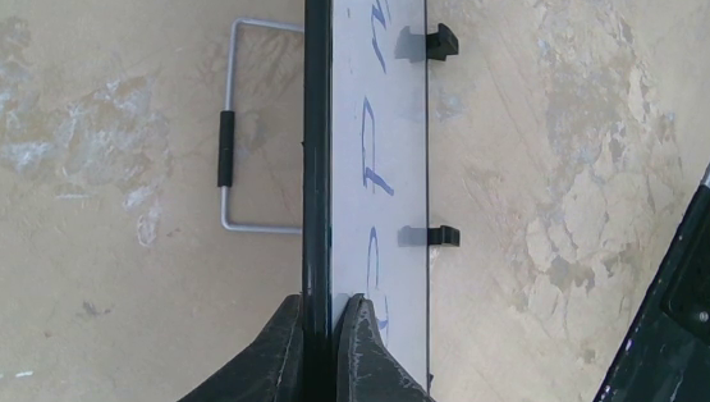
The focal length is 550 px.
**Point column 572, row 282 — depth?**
464 millimetres.

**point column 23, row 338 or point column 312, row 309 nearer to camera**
Point column 312, row 309.

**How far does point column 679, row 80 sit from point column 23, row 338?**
588 millimetres.

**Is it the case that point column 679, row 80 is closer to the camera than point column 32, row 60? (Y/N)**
N.

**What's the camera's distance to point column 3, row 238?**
340 millimetres.

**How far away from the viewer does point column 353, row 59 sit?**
142 millimetres.

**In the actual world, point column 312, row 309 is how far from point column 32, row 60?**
336 millimetres.

